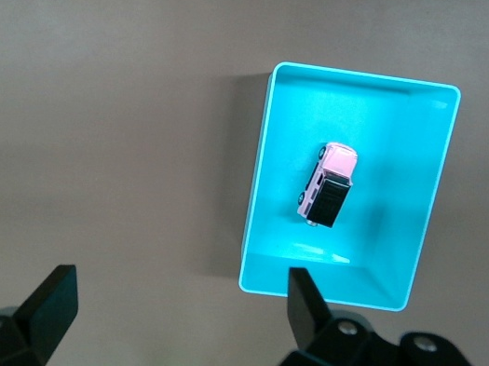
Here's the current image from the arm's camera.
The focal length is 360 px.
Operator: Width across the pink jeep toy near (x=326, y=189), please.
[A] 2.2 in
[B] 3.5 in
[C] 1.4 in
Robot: A
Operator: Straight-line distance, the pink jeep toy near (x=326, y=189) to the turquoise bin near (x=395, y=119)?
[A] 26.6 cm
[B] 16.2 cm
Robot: B
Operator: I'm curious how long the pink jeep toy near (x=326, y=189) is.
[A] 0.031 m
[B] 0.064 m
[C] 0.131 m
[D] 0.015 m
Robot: C
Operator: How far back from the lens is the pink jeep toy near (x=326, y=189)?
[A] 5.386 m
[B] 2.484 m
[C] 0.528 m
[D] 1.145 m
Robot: C
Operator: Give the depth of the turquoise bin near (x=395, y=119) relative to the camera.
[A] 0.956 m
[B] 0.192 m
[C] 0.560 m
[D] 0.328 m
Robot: C
